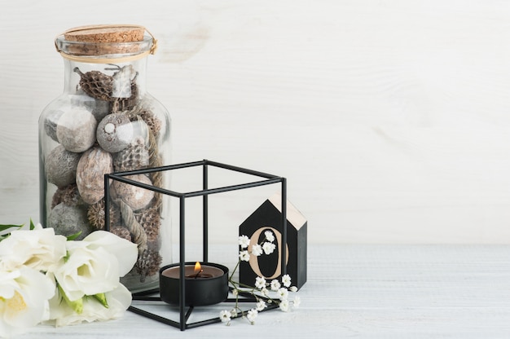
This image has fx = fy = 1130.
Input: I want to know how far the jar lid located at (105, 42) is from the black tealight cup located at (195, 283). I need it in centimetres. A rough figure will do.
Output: 18
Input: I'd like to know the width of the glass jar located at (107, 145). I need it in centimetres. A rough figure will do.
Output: 9
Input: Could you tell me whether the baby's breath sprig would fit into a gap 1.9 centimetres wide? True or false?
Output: False
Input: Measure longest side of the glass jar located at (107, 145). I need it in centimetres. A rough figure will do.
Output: 18
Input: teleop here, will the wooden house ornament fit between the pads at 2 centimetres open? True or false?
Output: False
